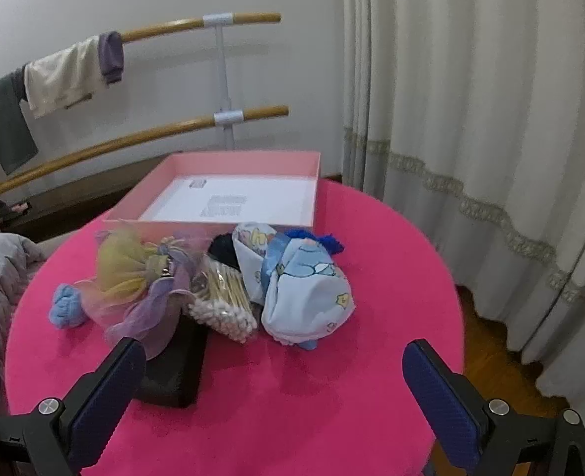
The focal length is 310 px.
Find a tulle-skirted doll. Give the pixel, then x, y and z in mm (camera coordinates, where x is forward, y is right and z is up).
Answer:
(137, 277), at (229, -128, -31)

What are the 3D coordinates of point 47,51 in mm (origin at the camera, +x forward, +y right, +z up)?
(917, -1164, 944)

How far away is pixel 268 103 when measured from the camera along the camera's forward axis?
1.651 meters

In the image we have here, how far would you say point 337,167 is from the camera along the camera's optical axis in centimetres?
210.8

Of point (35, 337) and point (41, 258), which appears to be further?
point (41, 258)

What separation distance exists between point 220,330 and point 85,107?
157.7cm

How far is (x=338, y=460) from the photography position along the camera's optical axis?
6.91 inches

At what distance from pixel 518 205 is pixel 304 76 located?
1344mm

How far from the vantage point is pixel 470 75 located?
2.959ft

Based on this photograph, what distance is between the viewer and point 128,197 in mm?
417

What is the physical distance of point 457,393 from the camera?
7.3 cm

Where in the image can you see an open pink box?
[309, 192]

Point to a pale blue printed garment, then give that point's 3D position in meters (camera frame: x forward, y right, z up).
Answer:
[306, 296], at (0.236, 0.011, -0.046)

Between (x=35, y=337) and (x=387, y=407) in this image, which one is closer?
(x=387, y=407)

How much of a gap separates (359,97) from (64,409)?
1.663 meters

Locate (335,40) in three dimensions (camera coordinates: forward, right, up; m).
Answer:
(1.558, 0.273, 1.182)

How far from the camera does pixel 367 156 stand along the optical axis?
156.5 cm

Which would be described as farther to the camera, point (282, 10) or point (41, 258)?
point (282, 10)

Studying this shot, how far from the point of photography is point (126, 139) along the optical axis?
1127mm

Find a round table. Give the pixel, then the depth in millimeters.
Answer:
(276, 455), 180 millimeters

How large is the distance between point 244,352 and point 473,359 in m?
1.120
